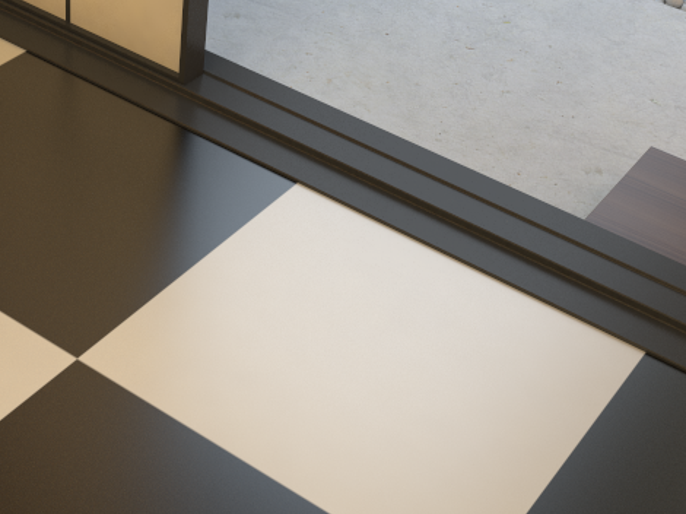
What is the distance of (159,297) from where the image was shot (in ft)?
6.68

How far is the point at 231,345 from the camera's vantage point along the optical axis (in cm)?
197

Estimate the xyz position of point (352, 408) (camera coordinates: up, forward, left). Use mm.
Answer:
(-223, 1909, -13)

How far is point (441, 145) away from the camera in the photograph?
2.71 meters

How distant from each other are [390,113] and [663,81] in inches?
26.3

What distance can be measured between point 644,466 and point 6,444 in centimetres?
91

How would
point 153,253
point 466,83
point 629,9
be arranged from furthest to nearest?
point 629,9
point 466,83
point 153,253

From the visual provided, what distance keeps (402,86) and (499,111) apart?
218 mm

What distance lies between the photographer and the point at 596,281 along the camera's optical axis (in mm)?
2180

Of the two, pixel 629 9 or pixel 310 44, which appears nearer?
pixel 310 44

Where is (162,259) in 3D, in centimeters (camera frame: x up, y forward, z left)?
(0, 211, 30)

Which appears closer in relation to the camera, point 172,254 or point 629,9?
point 172,254

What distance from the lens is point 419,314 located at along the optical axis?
6.86 feet

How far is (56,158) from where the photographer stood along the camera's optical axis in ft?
7.50

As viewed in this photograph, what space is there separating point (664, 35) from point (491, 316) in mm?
1345

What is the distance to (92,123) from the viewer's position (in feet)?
7.82

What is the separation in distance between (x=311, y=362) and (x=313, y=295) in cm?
16

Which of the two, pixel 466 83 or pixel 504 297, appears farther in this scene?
pixel 466 83

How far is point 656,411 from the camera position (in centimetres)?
199

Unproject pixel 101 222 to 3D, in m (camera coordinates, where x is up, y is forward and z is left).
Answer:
(0.06, 2.16, 0.41)

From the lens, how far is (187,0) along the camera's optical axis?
2374 mm

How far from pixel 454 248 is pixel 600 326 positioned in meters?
0.27

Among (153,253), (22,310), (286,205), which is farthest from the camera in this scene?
(286,205)
